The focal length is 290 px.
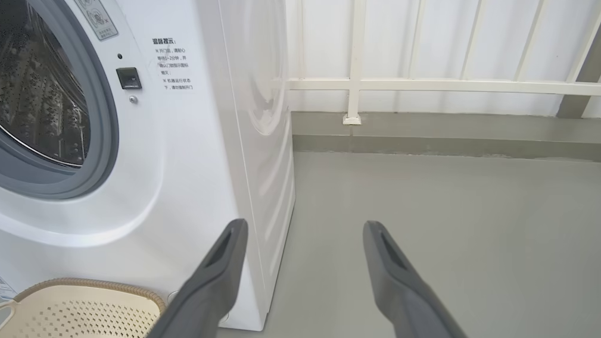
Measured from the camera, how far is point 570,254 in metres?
0.620

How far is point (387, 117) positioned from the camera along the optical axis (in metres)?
1.173

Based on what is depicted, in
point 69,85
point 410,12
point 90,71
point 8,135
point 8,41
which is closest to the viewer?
point 90,71

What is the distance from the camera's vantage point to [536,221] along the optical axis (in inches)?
28.21

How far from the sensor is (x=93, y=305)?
1.564 feet

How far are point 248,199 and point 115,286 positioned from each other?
0.274 metres

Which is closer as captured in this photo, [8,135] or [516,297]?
[8,135]

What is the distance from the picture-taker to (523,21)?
3.102 feet

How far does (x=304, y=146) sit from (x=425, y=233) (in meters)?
0.519

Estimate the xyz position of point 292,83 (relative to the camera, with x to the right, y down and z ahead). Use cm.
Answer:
(-2.5, -29.4, 101.9)

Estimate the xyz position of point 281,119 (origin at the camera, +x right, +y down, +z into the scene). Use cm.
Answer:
(-3.7, -9.8, 58.6)

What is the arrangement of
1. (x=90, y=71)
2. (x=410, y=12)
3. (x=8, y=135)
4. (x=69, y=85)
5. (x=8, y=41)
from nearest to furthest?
(x=90, y=71), (x=8, y=135), (x=8, y=41), (x=69, y=85), (x=410, y=12)

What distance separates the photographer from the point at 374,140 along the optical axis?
1.022 m

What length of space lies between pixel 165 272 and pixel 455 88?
1.040 meters

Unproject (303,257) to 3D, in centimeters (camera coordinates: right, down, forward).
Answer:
(0.8, 20.2, 65.1)

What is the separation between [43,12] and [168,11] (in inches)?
5.44

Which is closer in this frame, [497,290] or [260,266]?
[260,266]

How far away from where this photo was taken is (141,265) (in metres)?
0.427

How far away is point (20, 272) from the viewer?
48.4cm

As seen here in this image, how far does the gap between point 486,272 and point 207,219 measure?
57.3cm

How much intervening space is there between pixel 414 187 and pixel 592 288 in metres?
0.438

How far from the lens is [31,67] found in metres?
0.551

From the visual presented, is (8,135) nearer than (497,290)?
Yes
